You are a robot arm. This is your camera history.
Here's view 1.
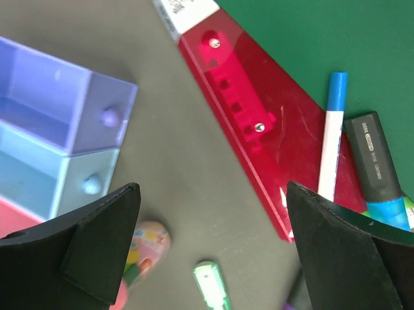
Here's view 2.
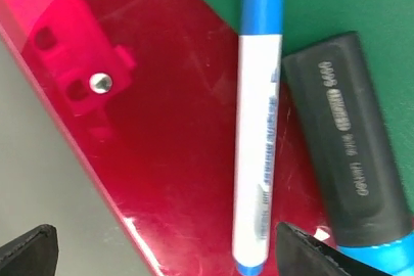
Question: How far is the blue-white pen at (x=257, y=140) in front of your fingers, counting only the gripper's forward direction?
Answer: 2.0 cm

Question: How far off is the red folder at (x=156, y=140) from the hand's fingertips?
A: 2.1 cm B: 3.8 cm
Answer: B: 3.8 cm

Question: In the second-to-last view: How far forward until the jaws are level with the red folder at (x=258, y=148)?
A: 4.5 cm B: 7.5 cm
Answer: B: 7.5 cm

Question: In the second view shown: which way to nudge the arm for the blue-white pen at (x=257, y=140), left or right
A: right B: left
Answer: A: right

